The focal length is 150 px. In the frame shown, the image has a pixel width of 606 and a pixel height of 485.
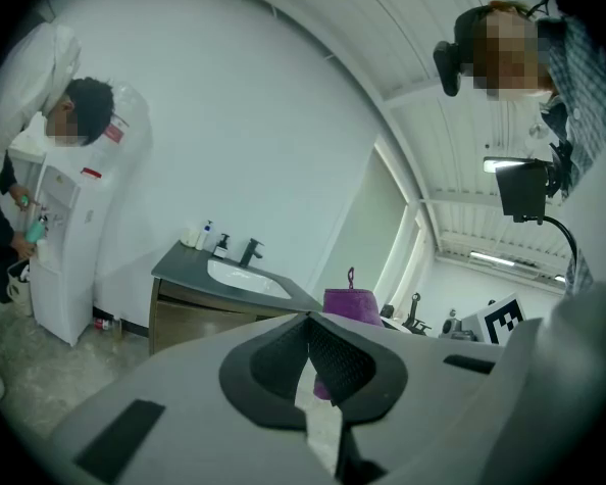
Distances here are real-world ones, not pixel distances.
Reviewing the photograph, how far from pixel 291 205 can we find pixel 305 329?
1.041m

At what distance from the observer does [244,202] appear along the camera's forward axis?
911mm

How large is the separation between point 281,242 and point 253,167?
541 mm

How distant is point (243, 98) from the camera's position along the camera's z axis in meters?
0.730

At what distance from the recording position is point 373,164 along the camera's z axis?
1.674 meters

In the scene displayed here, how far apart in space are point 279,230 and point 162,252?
75.2cm

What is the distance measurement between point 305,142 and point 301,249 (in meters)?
0.829

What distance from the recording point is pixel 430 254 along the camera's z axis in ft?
11.136

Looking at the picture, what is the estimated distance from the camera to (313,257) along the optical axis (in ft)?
4.263

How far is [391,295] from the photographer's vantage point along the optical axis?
107.10 inches

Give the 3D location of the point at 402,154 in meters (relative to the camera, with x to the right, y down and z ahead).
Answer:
(1.432, -1.255, 1.797)

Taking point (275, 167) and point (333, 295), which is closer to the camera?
point (333, 295)

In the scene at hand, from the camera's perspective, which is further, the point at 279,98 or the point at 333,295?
the point at 279,98

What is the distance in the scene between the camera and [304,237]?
120.7 cm

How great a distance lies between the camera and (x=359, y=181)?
141.4cm

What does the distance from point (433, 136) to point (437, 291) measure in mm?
3940

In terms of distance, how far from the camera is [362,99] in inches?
48.11

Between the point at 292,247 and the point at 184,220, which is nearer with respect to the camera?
the point at 184,220

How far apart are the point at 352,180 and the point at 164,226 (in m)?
1.500

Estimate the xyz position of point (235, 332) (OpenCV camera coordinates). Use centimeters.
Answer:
(-4.1, 5.4, 8.1)

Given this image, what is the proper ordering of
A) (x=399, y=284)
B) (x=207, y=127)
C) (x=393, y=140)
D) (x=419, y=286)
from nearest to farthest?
1. (x=207, y=127)
2. (x=393, y=140)
3. (x=399, y=284)
4. (x=419, y=286)

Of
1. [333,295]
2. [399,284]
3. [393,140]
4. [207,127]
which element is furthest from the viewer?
[399,284]

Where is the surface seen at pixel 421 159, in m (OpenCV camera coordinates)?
(1.760, -1.211, 1.765)
